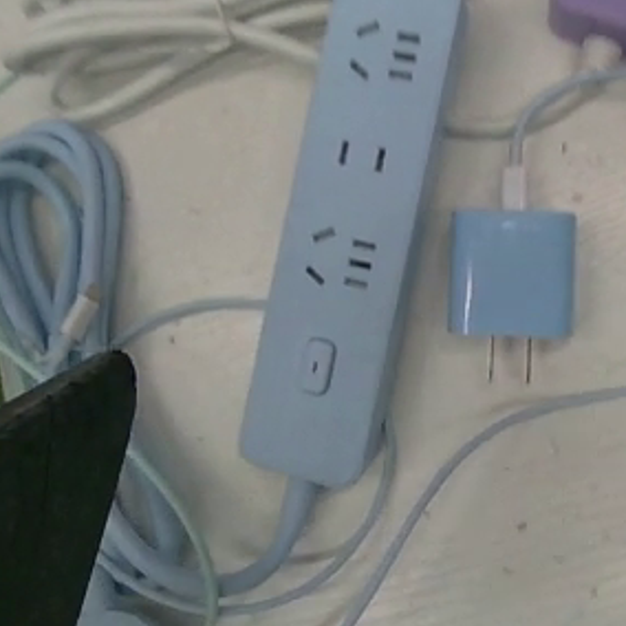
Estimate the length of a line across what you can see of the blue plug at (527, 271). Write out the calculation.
True size ≈ 4.0 cm
Edges: (453, 270), (574, 273)
Size in pixels = √((574 − 453)² + (273 − 270)²) = 121 px
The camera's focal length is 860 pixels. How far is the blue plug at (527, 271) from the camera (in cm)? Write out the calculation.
Depth = focal length × true size / size in pixels = 860 × 4.0 / 121 = 28.4 cm
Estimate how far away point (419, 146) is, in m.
0.282
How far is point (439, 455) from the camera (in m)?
0.304
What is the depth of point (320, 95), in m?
0.288
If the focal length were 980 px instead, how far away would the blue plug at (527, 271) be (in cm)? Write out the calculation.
Depth = focal length × true size / size in pixels = 980 × 4.0 / 121 = 32.4 cm
